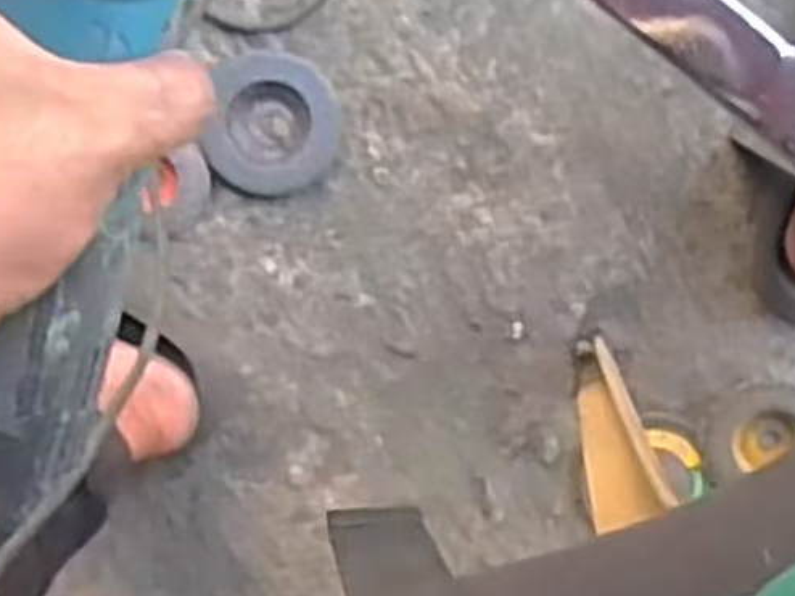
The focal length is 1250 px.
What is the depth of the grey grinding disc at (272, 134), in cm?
83.2
